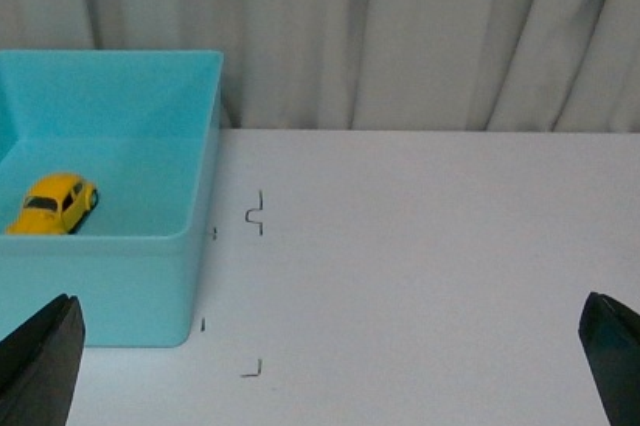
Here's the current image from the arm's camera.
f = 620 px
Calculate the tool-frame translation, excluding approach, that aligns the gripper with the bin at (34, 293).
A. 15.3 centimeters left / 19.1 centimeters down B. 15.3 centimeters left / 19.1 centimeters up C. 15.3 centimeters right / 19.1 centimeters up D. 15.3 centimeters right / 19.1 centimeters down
A.
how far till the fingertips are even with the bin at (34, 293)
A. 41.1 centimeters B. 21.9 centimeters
B.
